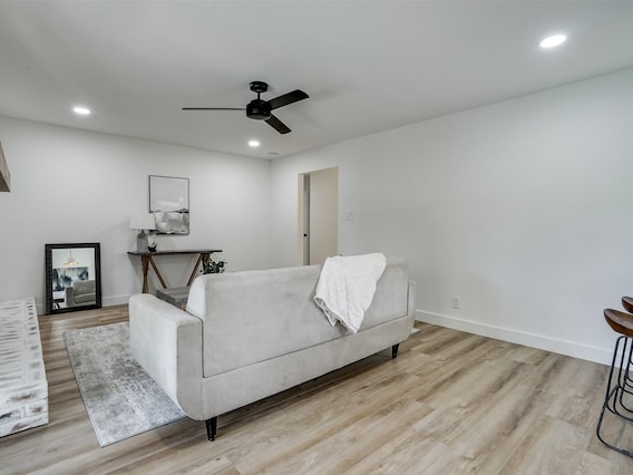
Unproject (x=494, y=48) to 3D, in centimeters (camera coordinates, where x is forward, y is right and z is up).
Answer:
(241, 124, 133)

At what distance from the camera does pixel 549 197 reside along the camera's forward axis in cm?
309

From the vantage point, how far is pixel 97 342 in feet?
10.0

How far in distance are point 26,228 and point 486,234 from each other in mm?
5230

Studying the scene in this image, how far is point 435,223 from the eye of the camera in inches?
154

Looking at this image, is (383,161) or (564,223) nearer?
(564,223)

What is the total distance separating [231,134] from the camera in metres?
4.53

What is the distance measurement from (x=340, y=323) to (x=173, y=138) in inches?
153

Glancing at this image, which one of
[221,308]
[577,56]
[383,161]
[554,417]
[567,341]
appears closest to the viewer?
[221,308]

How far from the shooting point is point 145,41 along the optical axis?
2.27 m

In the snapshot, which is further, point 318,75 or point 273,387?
point 318,75

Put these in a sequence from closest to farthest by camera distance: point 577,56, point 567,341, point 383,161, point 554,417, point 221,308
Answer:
1. point 221,308
2. point 554,417
3. point 577,56
4. point 567,341
5. point 383,161

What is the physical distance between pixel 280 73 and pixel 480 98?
197cm

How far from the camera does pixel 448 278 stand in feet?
12.5

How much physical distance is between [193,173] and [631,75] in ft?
16.9

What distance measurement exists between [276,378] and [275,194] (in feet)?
15.1

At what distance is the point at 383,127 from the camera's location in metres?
4.27

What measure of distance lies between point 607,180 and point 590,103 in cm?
66

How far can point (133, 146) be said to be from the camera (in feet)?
15.5

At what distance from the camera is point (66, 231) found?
4232mm

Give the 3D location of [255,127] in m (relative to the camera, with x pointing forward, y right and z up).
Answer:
(4.21, -0.76, 1.37)

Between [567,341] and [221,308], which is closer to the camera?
[221,308]

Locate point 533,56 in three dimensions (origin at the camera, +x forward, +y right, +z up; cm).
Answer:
(251, 158, 132)
